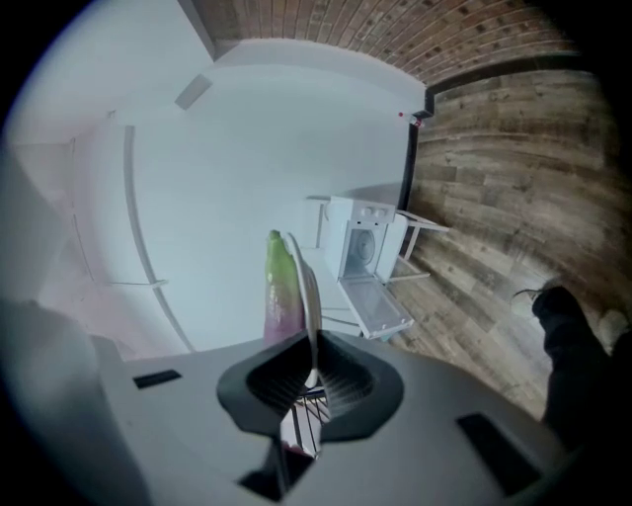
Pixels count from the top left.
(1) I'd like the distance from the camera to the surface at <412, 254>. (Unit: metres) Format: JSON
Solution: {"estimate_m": 1.038}
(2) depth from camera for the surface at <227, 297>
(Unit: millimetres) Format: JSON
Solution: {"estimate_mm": 1052}
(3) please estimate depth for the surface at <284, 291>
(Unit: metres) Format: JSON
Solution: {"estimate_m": 0.113}
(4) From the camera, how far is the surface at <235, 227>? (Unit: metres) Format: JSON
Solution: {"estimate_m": 0.867}
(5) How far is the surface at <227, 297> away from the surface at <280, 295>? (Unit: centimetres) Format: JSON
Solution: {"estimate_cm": 120.5}
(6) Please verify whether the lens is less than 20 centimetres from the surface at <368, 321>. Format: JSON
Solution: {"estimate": false}
